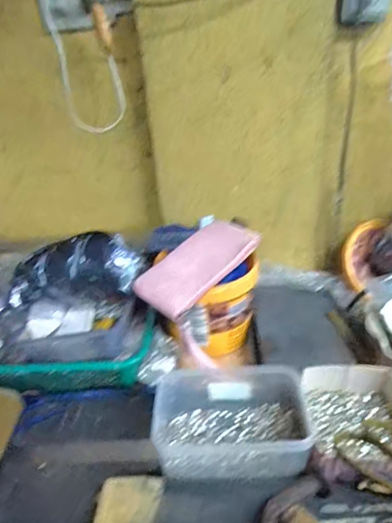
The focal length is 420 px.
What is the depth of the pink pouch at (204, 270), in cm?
70.5
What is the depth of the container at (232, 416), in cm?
56.7
